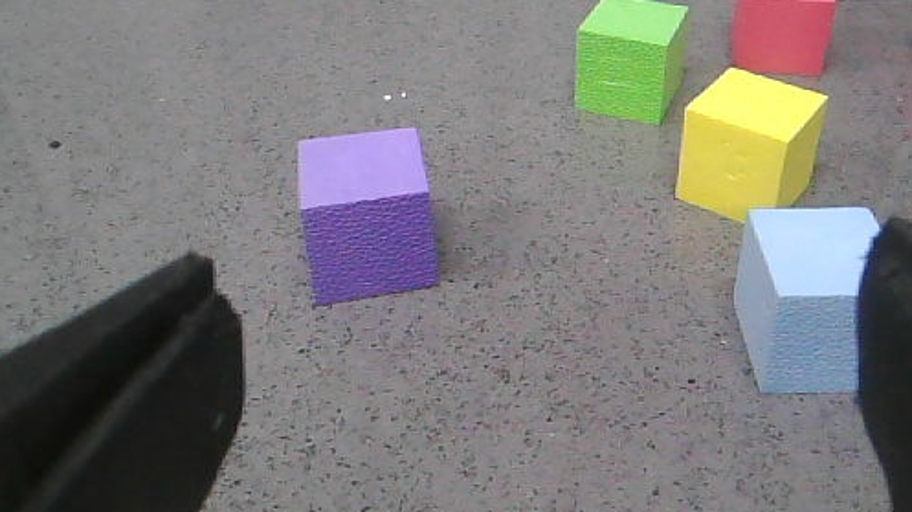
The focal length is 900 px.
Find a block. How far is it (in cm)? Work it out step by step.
Pixel: (364, 191)
Edge pixels: (355, 134), (378, 294)
Size in pixels = √((378 − 355)² + (294 − 134)²) = 162 px
Actual size ≈ 8.1 cm
Distance = focal length × actual size ÷ size in pixels = 900 × 8.1 ÷ 162 = 45.0 cm
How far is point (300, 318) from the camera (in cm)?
43.5
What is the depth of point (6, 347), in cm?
41.5
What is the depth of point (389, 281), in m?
0.445
